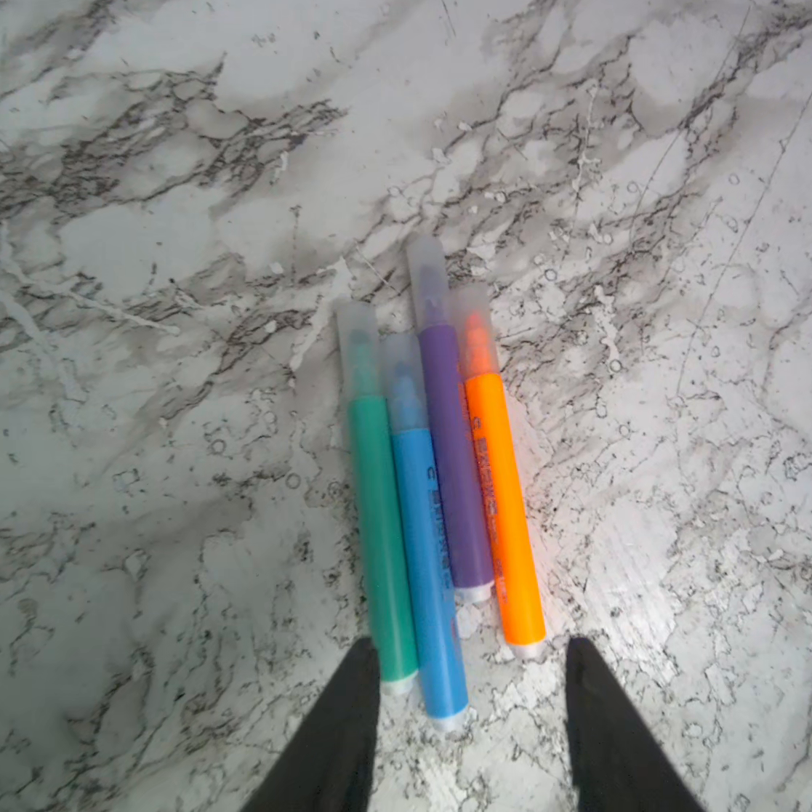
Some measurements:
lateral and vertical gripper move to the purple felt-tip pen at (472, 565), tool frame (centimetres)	0.2 to the right, 4.7 down
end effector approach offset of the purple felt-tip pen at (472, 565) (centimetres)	6.8
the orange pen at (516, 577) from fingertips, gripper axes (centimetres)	1.8 to the right, 5.2 down, 6.7 forward
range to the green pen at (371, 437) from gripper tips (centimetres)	9.9
